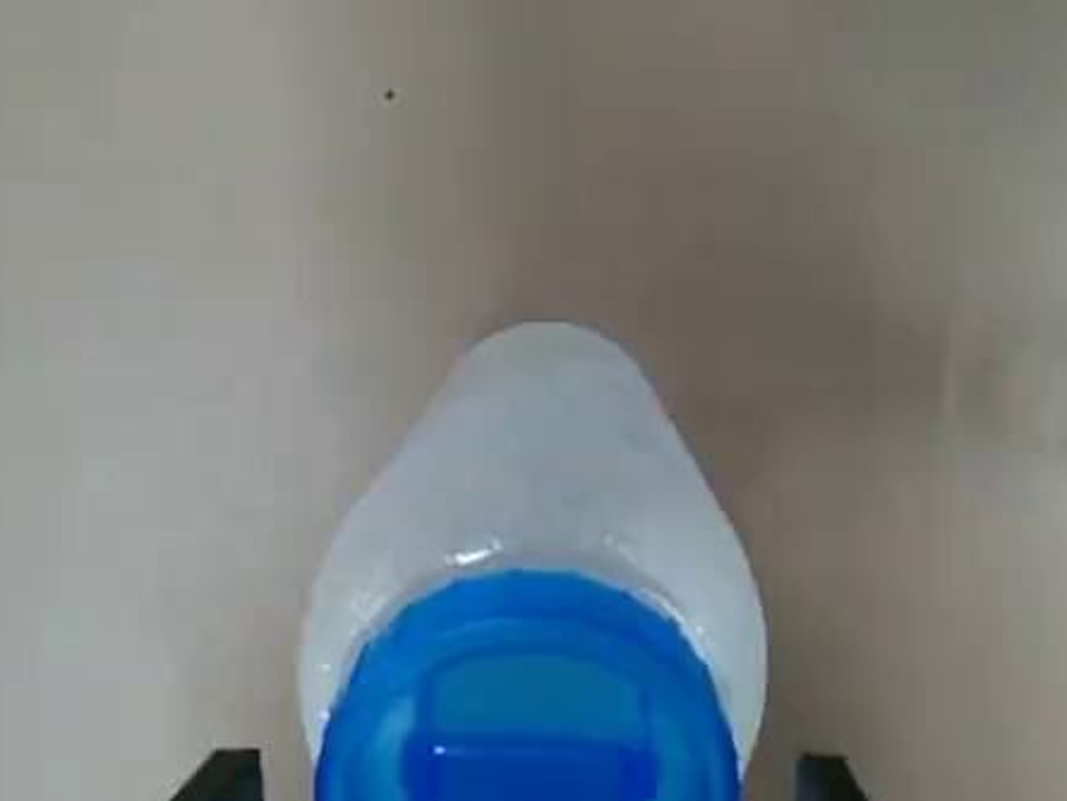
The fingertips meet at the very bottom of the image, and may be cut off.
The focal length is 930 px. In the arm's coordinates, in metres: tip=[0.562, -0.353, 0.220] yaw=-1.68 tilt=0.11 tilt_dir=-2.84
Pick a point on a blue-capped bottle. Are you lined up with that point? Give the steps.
Blue-capped bottle: at (526, 576)
Going straight down, the gripper lands at: (535, 768)
Gap right in the image ≈ 0.000 m
Gap up in the image ≈ 0.039 m
Image right, in the arm's axes = (cos(yaw), sin(yaw)) = (cos(-1.68), sin(-1.68)) = (-0.109, -0.994)
Image up, in the arm's axes = (-sin(yaw), cos(yaw)) = (0.994, -0.109)
Move = gap right × image right + gap up × image up = 0.000 × (-0.109, -0.994) + 0.039 × (0.994, -0.109) = (0.039, -0.004) m
Goal = tip + move = (0.562, -0.353) + (0.039, -0.004) = (0.601, -0.357) m
Length of the move = √(0.039² + (-0.004)²) = 0.039 m
Lined up (within 0.02 m)? 0.039 ≥ 0.02, so no
